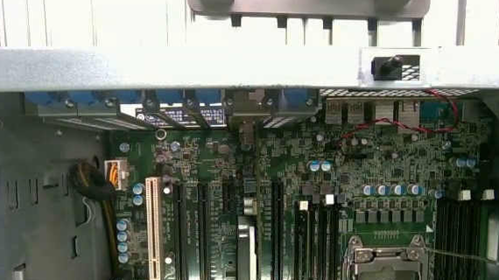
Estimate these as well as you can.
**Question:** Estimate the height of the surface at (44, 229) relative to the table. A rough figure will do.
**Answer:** 10 cm.

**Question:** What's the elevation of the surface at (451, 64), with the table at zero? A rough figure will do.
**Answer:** 16 cm.

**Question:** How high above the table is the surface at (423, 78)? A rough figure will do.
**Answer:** 16 cm.

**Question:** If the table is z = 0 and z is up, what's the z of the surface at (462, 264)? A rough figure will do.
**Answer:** 0 cm.

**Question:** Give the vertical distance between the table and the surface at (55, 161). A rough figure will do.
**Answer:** 8 cm.

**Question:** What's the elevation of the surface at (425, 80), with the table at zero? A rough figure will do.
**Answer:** 16 cm.

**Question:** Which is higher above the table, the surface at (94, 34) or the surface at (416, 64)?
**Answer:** The surface at (416, 64).

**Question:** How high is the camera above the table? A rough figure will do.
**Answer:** 29 cm.

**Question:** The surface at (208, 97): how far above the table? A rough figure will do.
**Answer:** 13 cm.

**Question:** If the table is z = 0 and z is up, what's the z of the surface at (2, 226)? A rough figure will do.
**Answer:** 13 cm.

